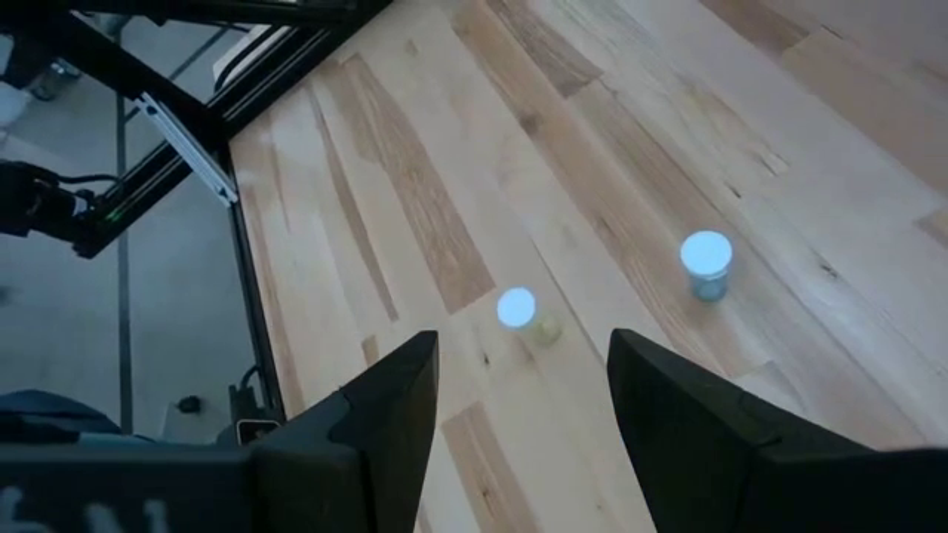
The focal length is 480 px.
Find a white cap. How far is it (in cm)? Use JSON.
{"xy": [519, 302], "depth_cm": 30.9}
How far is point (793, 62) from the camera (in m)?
0.346
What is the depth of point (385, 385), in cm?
7.7
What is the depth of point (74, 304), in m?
2.397
